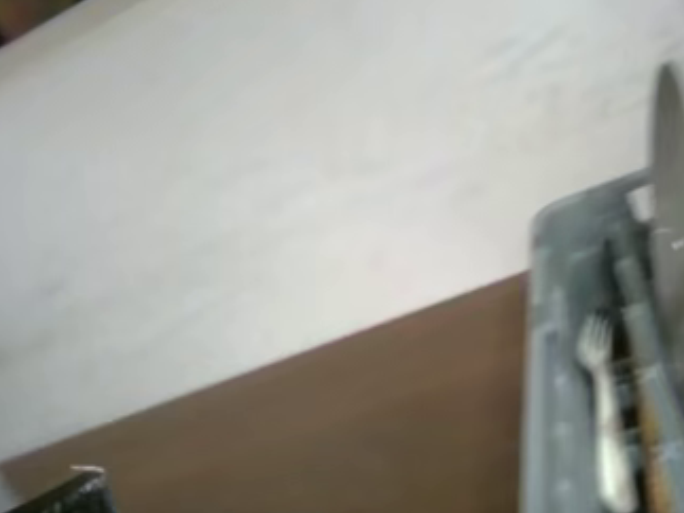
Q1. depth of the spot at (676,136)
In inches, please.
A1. 14.3

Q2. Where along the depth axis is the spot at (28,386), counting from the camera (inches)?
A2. 32.9

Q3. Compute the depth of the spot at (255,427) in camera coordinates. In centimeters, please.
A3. 65.4

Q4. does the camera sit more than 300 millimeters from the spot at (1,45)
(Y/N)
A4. Y

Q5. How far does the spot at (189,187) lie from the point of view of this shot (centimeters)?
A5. 68.6

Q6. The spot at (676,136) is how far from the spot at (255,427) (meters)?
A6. 0.454

